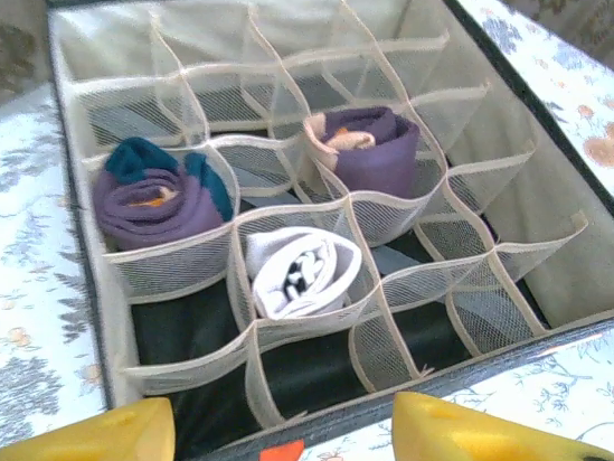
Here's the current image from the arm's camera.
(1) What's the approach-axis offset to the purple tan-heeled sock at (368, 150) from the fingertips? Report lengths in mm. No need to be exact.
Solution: 213 mm
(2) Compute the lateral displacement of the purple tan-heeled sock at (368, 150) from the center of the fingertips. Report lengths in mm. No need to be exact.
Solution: right: 60 mm
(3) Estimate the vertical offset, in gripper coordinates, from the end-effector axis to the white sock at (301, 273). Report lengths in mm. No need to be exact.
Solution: down: 46 mm
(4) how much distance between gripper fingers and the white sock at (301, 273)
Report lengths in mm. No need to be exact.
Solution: 160 mm
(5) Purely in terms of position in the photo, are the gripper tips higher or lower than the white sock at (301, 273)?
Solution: lower
